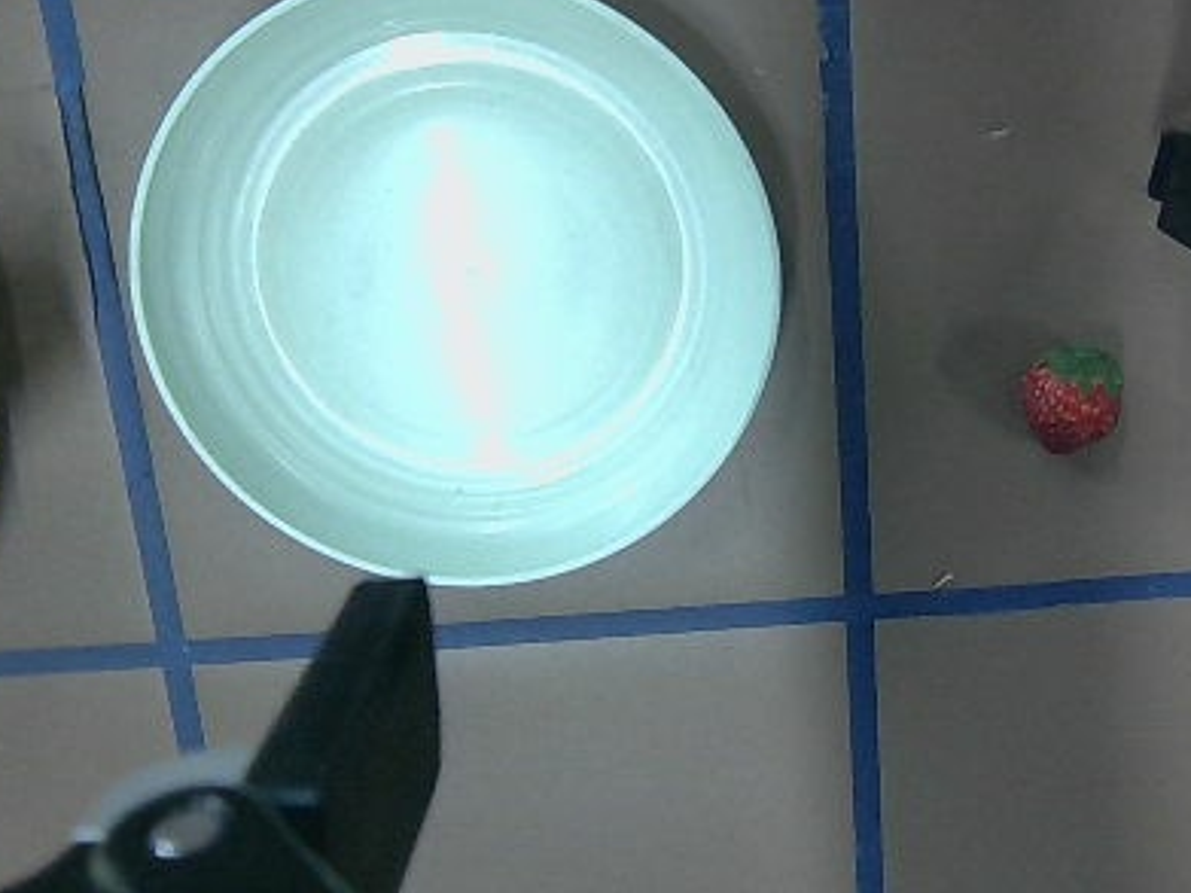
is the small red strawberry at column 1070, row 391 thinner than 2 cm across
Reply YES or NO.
NO

